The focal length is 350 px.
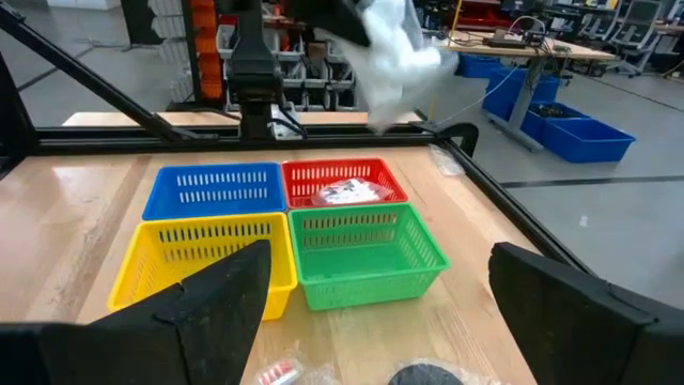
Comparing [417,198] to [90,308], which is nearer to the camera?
[90,308]

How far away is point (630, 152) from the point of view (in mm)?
2812

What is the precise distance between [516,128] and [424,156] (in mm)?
2612

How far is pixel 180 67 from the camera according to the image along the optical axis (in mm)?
2420

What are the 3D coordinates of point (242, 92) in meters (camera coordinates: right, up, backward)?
(-0.168, 0.169, -0.567)

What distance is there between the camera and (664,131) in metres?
3.302

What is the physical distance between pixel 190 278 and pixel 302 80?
212.7 centimetres

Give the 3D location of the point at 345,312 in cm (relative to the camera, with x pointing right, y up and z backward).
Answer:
(0.2, -12.0, -35.0)

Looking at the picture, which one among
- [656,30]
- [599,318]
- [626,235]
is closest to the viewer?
[599,318]

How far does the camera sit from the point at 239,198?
1.595 ft

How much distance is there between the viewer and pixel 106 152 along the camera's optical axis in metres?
0.567

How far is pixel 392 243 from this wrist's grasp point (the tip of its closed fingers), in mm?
337

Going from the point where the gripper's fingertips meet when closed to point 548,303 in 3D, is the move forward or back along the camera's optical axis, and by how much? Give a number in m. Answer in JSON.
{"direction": "back", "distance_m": 0.031}

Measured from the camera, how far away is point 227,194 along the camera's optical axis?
0.479 meters

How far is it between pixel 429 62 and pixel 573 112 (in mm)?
3287

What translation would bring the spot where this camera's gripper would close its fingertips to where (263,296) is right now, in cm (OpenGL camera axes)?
(-3.4, -1.1, 1.0)

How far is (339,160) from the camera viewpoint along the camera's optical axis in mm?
508

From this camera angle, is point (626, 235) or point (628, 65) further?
point (628, 65)

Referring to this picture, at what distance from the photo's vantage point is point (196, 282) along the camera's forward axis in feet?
0.243

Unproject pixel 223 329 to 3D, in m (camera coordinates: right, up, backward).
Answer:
(-0.026, -0.029, -0.075)

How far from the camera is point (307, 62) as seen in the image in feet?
6.856

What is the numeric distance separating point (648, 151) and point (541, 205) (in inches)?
64.93

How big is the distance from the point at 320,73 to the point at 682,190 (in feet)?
8.525

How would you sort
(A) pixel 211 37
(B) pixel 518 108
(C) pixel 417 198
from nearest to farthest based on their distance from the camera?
(C) pixel 417 198, (A) pixel 211 37, (B) pixel 518 108

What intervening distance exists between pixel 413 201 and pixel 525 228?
16.2cm

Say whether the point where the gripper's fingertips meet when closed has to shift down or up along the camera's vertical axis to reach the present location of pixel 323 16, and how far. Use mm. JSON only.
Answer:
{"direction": "up", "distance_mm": 171}
